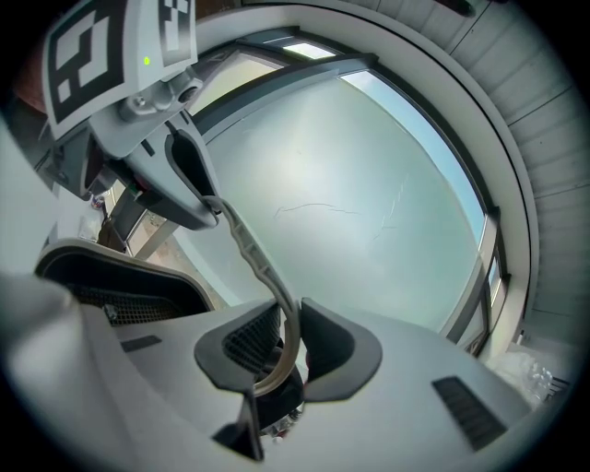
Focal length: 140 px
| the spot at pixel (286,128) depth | 53 centimetres |
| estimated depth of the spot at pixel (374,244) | 49 centimetres |
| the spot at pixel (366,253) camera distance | 49 centimetres |
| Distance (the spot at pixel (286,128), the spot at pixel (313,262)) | 58 centimetres |
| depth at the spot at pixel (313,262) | 48 centimetres |
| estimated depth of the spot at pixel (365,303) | 47 centimetres |
